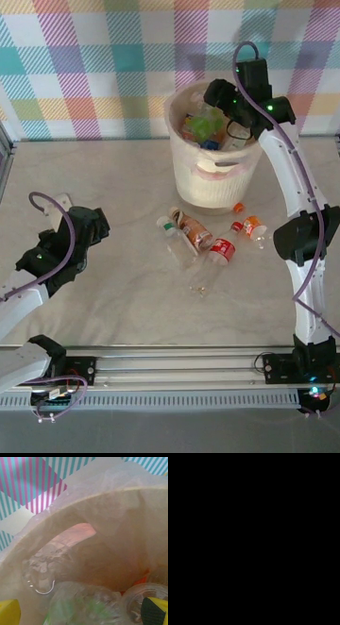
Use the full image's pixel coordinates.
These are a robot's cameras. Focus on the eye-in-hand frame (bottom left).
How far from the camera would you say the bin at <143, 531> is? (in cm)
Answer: about 13.8 centimetres
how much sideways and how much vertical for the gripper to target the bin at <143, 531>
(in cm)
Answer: right: 5.7 centimetres / up: 2.4 centimetres
